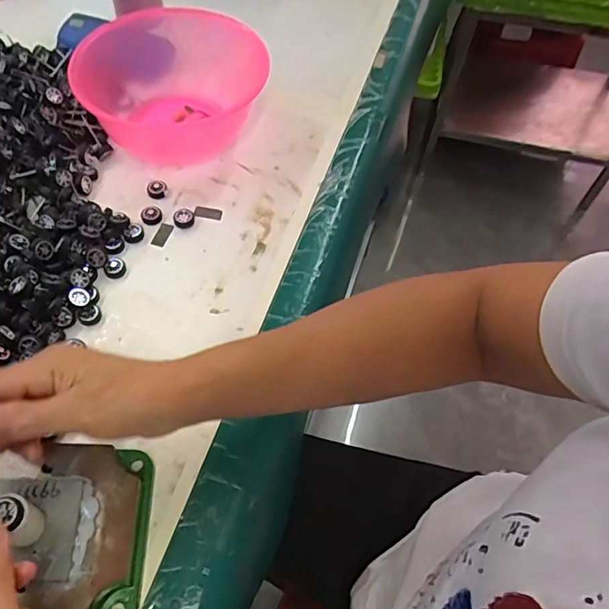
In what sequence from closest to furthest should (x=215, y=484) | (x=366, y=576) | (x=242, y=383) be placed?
(x=242, y=383), (x=215, y=484), (x=366, y=576)

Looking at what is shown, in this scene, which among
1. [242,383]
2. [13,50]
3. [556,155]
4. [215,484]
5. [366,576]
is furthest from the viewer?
[556,155]

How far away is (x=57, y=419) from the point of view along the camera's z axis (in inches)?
11.22

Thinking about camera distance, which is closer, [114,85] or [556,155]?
[114,85]

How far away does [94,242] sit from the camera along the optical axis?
47.1 centimetres

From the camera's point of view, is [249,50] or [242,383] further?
[249,50]

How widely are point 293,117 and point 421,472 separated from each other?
41.9 centimetres

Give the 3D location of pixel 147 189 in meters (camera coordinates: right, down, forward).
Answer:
(-0.162, -0.115, 0.533)

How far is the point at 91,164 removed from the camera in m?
0.545

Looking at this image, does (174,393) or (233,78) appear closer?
(174,393)

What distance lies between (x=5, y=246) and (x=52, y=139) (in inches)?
5.69

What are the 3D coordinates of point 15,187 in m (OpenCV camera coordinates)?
(-0.285, -0.114, 0.500)

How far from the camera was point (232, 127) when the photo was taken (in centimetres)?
58.5

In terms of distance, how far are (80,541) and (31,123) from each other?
16.40 inches

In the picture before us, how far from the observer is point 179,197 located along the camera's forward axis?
548 mm

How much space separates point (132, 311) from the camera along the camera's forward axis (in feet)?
1.497

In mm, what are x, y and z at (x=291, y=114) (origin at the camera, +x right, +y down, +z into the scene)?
(-20, -210, 618)

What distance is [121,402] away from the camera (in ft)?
0.971

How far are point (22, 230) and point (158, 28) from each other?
11.94 inches

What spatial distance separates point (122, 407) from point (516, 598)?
0.224m

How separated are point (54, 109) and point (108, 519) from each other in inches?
16.65

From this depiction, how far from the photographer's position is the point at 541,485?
30.1cm

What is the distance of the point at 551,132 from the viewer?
67.32 inches
